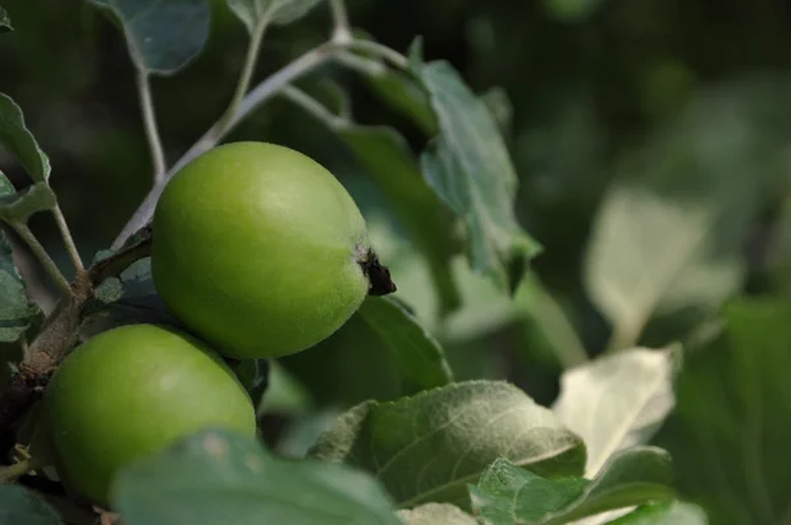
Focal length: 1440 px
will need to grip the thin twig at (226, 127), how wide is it 3 mm
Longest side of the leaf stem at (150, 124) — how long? 23 mm
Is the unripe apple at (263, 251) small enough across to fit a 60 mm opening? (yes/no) Yes
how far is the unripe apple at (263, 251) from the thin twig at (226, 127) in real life 70 mm
